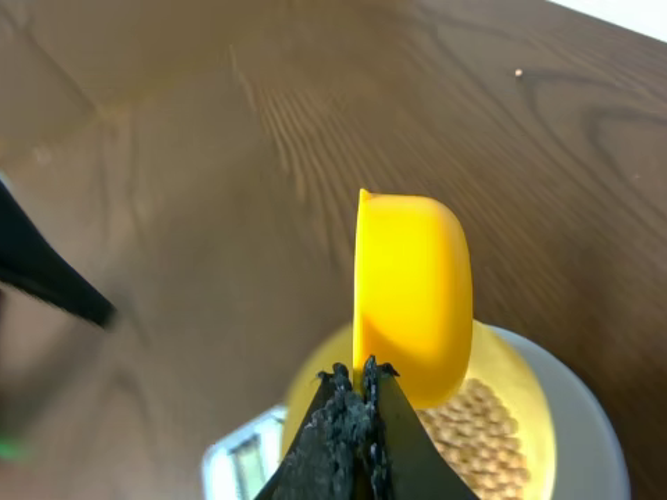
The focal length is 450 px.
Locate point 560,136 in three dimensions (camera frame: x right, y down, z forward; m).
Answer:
(0.188, -0.094, 0.367)

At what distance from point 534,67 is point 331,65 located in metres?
0.269

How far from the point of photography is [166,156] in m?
0.621

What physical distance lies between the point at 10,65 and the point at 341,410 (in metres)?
0.905

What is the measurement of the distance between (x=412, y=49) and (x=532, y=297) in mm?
378

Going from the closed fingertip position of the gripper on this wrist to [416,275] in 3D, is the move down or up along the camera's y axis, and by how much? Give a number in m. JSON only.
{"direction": "up", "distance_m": 0.028}

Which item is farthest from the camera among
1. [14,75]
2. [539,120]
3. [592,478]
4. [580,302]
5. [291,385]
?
[14,75]

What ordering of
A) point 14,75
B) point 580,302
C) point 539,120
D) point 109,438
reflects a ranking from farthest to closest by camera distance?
point 14,75 > point 539,120 > point 109,438 > point 580,302

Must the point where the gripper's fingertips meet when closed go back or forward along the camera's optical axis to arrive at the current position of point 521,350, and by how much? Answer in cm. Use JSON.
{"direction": "forward", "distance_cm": 14.0}

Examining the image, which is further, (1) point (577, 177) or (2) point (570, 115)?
(2) point (570, 115)

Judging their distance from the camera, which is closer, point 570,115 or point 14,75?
point 570,115

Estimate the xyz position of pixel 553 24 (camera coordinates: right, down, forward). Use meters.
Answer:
(0.233, -0.238, 0.465)

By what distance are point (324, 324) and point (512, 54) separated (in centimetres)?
34.3

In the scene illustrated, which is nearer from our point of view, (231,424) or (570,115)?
(231,424)

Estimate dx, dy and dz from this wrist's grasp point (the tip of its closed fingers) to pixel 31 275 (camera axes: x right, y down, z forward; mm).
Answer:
(-117, -25, 78)

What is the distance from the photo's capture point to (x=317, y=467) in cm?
6.4

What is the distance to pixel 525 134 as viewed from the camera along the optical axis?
383 millimetres

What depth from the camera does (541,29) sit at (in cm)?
46.9

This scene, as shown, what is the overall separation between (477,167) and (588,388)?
20.1 centimetres

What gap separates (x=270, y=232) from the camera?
43.6cm

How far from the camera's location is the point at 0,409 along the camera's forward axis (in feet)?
1.424

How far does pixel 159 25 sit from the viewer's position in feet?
2.487

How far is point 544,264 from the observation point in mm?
302

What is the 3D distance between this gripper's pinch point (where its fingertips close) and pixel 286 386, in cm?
24.0

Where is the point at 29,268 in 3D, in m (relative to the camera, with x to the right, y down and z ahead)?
(-0.114, 0.007, 0.172)

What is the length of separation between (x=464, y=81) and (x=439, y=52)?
7.6 centimetres

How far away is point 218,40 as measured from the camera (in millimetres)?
798
